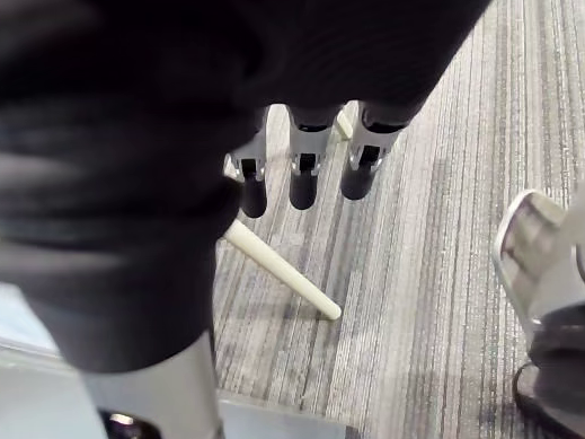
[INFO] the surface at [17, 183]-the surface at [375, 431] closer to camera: the surface at [17, 183]
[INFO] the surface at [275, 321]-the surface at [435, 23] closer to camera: the surface at [435, 23]
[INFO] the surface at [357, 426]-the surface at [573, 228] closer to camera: the surface at [573, 228]
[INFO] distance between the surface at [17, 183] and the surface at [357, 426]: 47.6cm
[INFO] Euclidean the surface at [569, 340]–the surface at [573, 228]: 5.1cm
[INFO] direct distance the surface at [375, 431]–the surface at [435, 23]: 45.8cm
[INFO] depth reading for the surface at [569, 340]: 15.8cm
